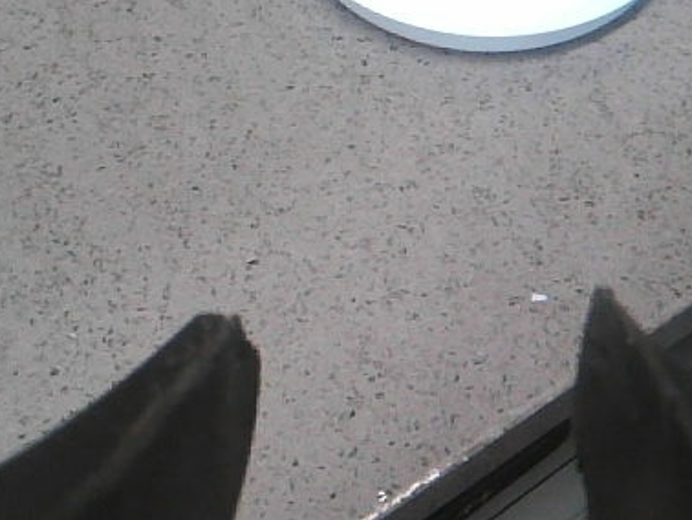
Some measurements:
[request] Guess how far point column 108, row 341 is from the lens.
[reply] 31.4 centimeters
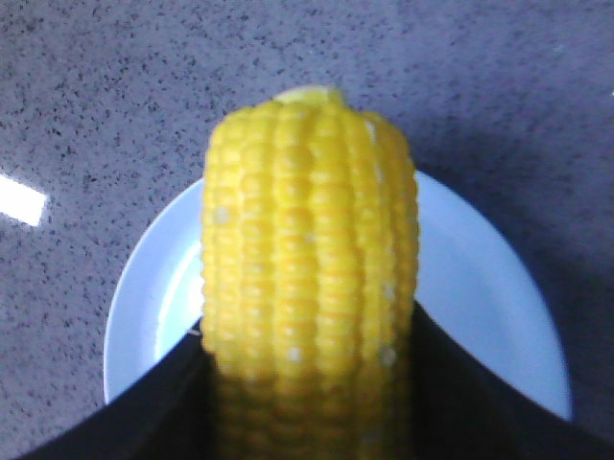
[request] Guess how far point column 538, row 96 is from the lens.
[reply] 19.9 centimeters
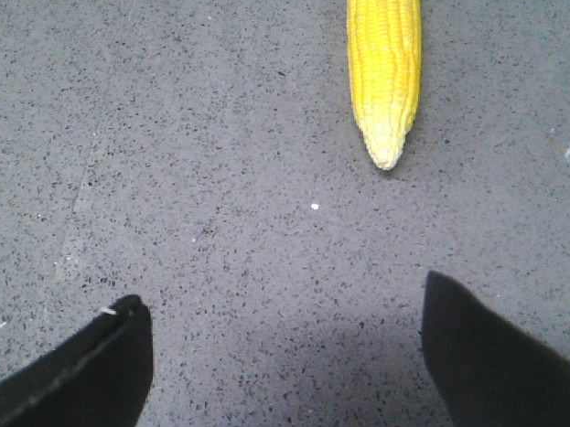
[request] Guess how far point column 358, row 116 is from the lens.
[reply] 28.4 centimeters
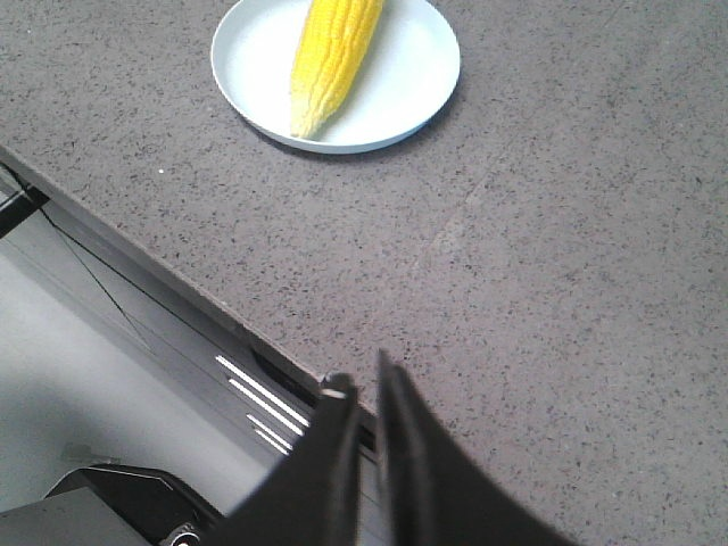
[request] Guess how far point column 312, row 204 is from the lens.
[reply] 37.4 centimeters
